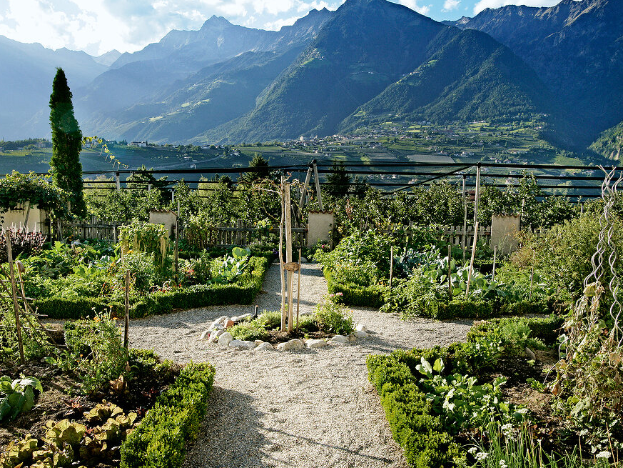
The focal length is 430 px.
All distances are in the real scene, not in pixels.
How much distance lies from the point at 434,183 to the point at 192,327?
32.6ft

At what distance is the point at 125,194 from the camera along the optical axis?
1302 cm

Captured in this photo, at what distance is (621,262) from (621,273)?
0.44 metres

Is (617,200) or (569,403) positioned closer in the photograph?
(569,403)

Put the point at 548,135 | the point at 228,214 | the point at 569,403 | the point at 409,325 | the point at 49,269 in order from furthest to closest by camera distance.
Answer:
the point at 548,135
the point at 228,214
the point at 49,269
the point at 409,325
the point at 569,403

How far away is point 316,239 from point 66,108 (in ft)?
28.3

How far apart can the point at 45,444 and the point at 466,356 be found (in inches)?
149

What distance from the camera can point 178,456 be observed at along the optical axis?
9.13 ft

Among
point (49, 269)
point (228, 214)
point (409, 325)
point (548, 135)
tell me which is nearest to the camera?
point (409, 325)

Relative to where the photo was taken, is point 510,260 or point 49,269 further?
point 510,260

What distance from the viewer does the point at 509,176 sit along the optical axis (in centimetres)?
1386

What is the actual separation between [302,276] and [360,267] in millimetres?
1626

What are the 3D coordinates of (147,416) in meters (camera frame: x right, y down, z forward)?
(-1.23, 1.37, 3.15)

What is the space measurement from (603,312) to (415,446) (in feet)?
11.8

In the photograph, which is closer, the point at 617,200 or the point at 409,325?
the point at 409,325

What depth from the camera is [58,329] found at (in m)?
4.81

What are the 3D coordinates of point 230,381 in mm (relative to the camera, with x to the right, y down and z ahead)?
(-818, 1479, 4257)

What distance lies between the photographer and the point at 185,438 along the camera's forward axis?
10.3 ft

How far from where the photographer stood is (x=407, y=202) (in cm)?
1267

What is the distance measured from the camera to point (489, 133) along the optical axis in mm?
74928

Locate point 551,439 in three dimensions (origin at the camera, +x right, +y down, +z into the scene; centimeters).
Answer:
(173, 148, 321)

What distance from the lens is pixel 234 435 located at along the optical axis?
335cm

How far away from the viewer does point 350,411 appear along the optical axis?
3.76 metres
